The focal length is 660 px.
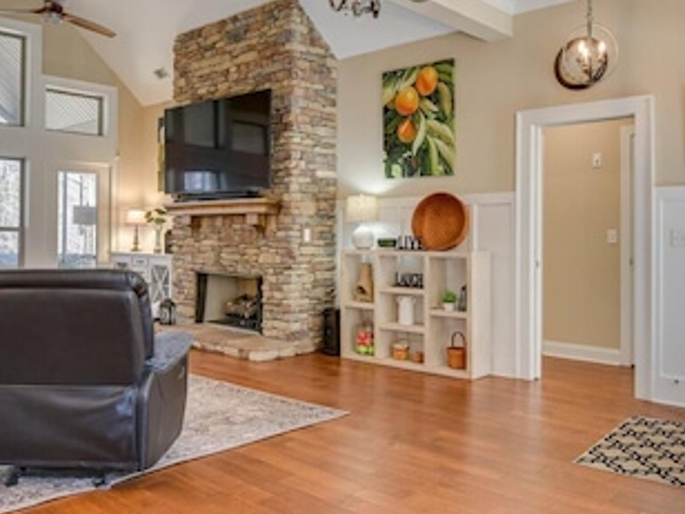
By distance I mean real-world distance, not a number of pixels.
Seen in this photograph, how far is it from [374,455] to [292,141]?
3457 millimetres

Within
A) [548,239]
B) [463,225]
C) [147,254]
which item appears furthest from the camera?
[147,254]

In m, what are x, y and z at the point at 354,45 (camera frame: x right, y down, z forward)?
(0.10, -2.04, 6.28)

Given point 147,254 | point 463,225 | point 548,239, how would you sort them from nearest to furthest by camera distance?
point 463,225 → point 548,239 → point 147,254

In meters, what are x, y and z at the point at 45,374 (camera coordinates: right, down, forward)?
(-1.32, 0.52, 2.85)

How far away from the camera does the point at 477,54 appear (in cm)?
560

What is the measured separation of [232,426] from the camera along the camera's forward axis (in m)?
3.98

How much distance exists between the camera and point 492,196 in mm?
5585

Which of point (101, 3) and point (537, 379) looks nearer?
point (537, 379)

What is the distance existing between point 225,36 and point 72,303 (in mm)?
4816

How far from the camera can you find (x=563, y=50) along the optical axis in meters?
5.13

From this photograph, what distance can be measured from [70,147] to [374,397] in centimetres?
553

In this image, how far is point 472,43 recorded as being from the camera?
562 cm

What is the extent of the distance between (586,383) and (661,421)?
1055 mm

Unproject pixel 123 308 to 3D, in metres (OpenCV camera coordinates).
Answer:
(-0.93, 0.21, 2.74)

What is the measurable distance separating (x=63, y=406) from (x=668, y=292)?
4.08 metres

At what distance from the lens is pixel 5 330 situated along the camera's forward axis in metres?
2.75

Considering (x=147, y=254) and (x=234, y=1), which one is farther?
(x=147, y=254)

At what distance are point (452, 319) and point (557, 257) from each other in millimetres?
1558

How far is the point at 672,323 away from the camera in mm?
4864

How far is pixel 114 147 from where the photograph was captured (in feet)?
28.1

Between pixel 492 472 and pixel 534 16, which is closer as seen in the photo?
pixel 492 472

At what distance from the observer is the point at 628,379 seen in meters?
5.63
